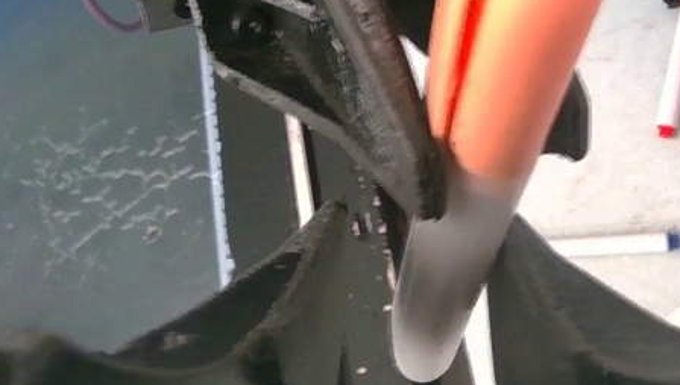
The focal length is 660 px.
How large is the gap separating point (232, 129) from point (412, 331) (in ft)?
1.210

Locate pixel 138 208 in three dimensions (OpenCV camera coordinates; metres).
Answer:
(-0.150, 0.011, 0.522)

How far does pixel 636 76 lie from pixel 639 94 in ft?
0.035

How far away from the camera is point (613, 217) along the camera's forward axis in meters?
0.326

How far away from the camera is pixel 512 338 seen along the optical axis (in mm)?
103

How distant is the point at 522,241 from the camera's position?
0.111 metres

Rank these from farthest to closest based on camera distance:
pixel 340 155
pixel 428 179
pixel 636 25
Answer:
pixel 340 155 → pixel 636 25 → pixel 428 179

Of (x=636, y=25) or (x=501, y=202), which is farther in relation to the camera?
(x=636, y=25)

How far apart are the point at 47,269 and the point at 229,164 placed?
198 millimetres

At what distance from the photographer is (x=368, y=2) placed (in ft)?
0.326

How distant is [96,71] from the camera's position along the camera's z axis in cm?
59.3

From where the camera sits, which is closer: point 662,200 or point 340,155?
point 662,200

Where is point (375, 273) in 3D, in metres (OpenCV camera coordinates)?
(0.022, 0.048, 0.397)

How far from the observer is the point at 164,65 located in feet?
1.780

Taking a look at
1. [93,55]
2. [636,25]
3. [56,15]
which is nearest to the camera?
[636,25]

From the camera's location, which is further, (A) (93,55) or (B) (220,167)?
(A) (93,55)

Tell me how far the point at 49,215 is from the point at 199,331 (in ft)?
1.798

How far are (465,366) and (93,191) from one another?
344mm

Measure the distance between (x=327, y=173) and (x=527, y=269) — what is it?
0.336m

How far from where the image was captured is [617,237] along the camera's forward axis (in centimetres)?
31.7

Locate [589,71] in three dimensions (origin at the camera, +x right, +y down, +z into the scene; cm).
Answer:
(13.9, -6.7, 34.7)

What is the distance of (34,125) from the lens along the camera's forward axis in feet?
2.055

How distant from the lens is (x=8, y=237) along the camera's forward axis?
0.609 metres
